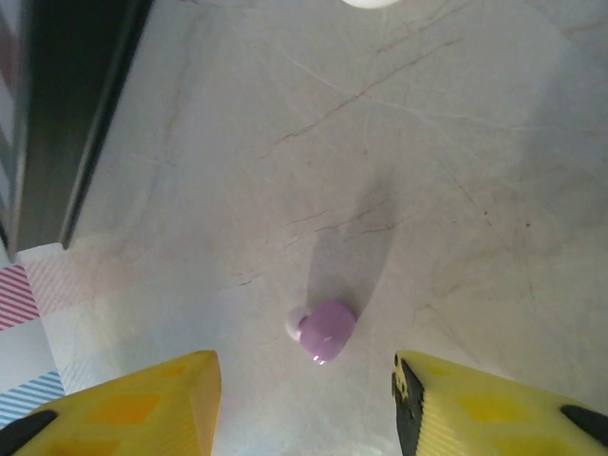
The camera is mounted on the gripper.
### Quick sanity check: is the loose purple earbud closer than 10 millimeters to the end effector tips? Answer in JSON.
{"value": false}

